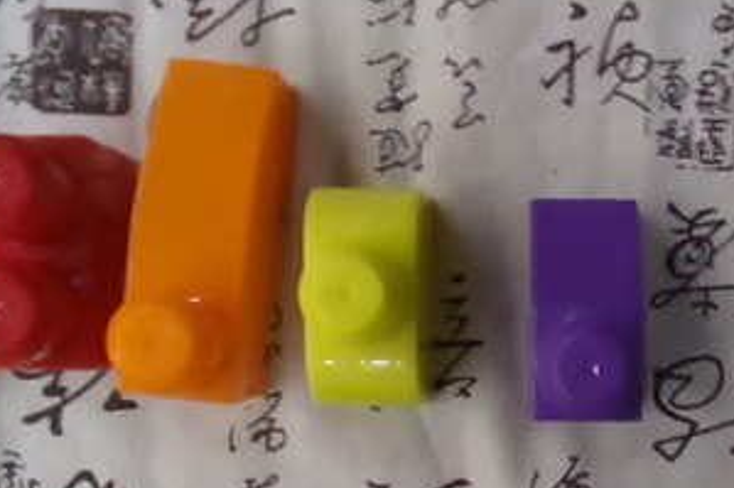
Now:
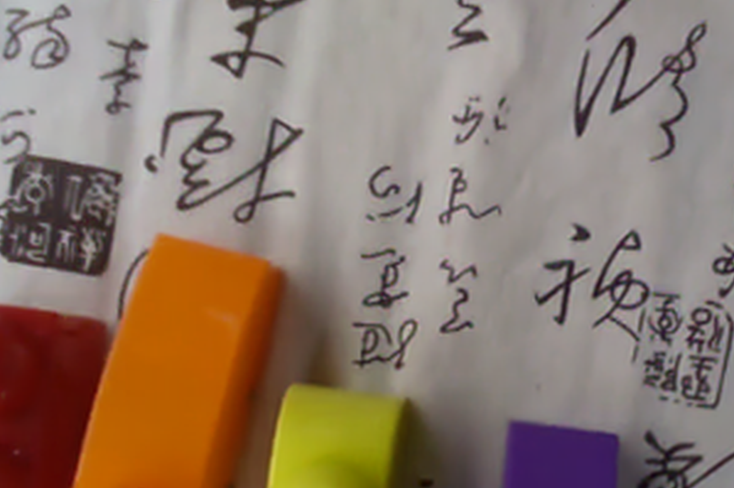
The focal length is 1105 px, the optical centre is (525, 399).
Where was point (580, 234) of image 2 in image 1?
[577, 11]
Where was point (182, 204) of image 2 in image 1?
[191, 36]
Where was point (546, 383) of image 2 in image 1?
[562, 166]
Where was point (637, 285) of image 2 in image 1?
[639, 56]
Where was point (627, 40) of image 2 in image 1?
out of view
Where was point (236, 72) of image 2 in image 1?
out of view
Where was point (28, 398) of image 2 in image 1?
[70, 217]
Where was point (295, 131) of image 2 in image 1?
out of view
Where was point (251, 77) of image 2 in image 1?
out of view
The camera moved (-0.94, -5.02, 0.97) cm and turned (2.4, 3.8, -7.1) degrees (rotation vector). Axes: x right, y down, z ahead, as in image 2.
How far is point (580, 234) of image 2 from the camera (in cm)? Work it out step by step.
Match in image 1: (577, 11)
Lens distortion: small
Corrected for the turn = (577, 11) rotated by (-2.4, -3.8, 7.1) degrees = (548, 68)
Disparity in y = 68 - 234 = -166 px
Pixels from centre = 68 - 399 = -331 px
Depth = (focal length · move down - pixels from centre · move ahead) / disparity = (1105 · (-5.02) - (-331) · 0.97) / (-166) = (-5547.1 - (-321.07)) / (-166) = -5226.03 / (-166) = 31.5 cm
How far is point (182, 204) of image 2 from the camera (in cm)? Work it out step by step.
Match in image 1: (191, 36)
Lens distortion: small
Corrected for the turn = (191, 36) rotated by (-2.4, -3.8, 7.1) degrees = (160, 36)
Disparity in y = 36 - 204 = -168 px
Pixels from centre = 36 - 399 = -363 px
Depth = (focal length · move down - pixels from centre · move ahead) / disparity = (1105 · (-5.02) - (-363) · 0.97) / (-168) = (-5547.1 - (-352.11)) / (-168) = -5194.99 / (-168) = 30.9 cm
